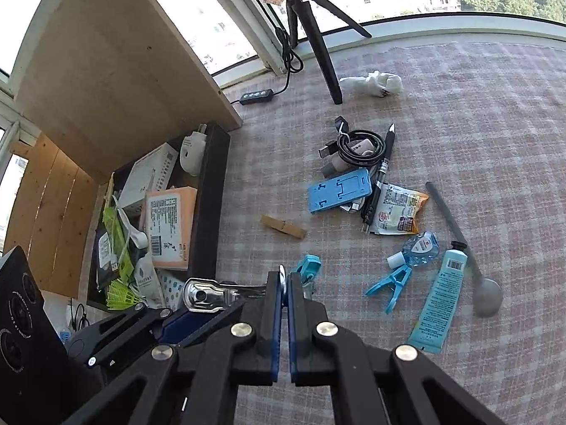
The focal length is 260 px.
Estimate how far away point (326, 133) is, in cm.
34.7
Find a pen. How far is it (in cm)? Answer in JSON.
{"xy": [380, 175], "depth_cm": 28.3}
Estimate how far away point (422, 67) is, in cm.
31.6
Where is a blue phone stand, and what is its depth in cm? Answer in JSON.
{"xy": [340, 190], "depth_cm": 29.0}
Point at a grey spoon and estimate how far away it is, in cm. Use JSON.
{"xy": [487, 297], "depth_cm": 19.1}
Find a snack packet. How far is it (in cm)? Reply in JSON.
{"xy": [398, 211], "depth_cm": 26.1}
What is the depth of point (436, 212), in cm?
24.8
